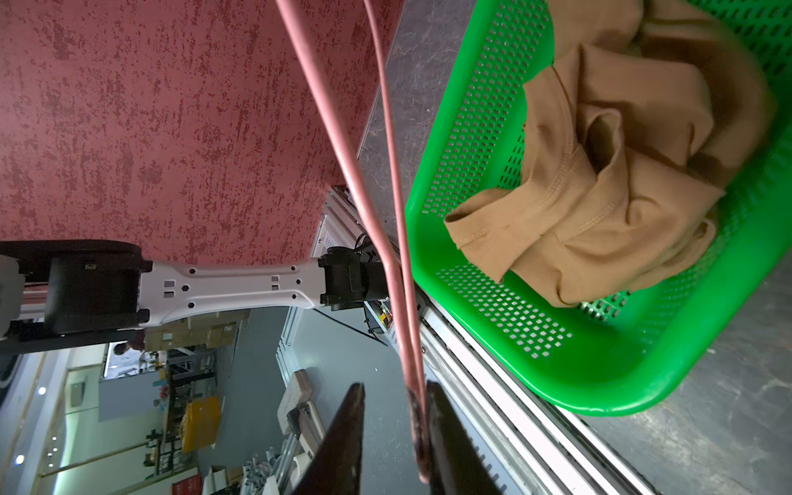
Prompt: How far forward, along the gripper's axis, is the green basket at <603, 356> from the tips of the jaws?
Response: about 10.6 cm

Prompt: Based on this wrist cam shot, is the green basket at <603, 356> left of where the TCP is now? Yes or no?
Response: no

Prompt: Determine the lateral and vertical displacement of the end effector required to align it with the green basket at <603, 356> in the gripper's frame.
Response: 17.6 cm to the right; 9.5 cm down

